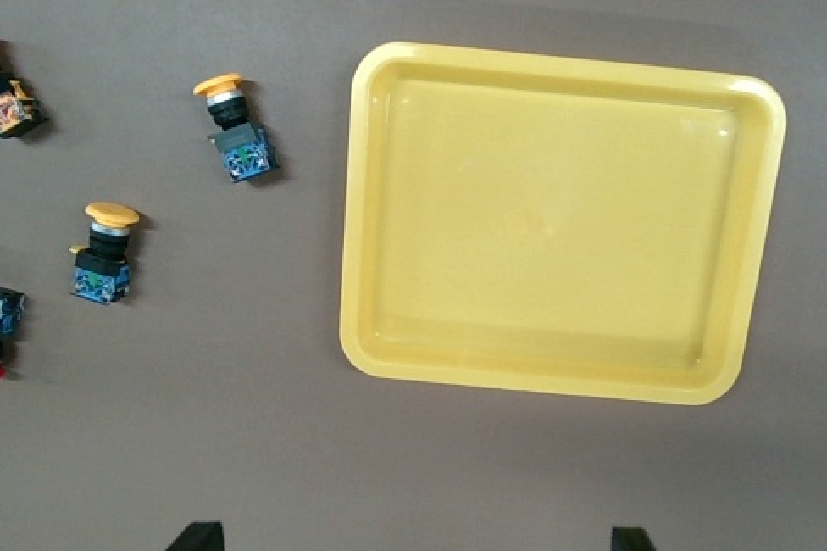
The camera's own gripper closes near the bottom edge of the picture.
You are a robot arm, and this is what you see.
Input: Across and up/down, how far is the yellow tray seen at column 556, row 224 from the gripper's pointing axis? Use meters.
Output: 0.087 meters right; 0.081 meters up
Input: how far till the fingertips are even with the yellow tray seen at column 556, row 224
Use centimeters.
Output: 39.2 centimeters
